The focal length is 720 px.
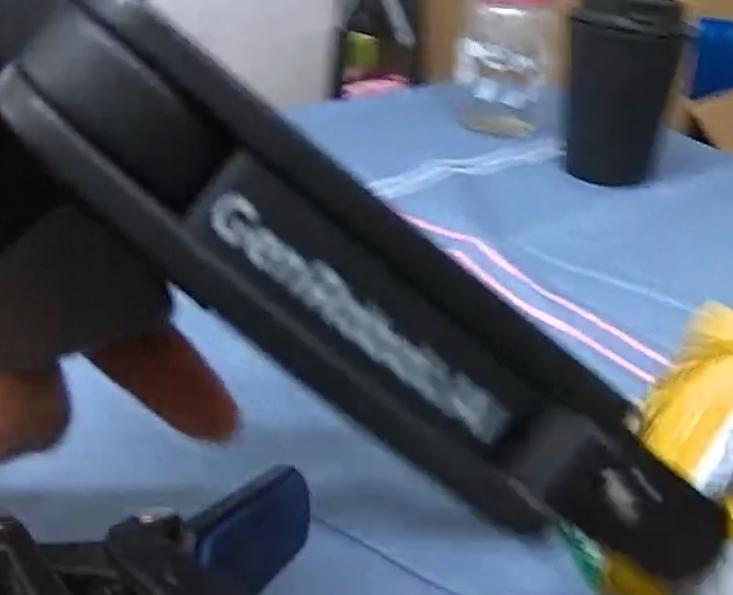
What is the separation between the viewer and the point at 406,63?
2.587 ft

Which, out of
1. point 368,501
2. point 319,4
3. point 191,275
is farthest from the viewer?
point 319,4

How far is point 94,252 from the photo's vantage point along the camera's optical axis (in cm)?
11.4

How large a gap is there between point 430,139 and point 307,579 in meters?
0.396

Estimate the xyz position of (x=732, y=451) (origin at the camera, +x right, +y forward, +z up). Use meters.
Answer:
(0.068, 0.121, -0.030)

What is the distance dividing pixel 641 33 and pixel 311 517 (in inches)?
13.94

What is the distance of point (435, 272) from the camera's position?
0.076 meters

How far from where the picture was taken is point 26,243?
0.114 meters

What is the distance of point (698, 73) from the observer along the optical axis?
0.814 m

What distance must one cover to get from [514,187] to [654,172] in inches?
4.54

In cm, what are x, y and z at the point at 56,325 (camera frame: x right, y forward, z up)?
(-5.5, 12.0, -0.5)

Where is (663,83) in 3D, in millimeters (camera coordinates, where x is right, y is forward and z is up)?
(189, 432, 143)

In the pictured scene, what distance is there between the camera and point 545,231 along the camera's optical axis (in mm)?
407

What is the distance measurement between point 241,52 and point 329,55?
120 mm

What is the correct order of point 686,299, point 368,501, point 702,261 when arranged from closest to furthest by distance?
point 368,501 < point 686,299 < point 702,261

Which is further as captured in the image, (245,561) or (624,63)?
(624,63)

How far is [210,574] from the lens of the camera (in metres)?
0.079

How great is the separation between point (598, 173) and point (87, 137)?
0.444 meters

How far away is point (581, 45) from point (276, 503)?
16.02 inches

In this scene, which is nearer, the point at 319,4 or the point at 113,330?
the point at 113,330

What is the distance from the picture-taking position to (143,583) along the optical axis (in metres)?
0.077

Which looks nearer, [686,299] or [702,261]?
[686,299]

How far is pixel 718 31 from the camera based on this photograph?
79.0 cm
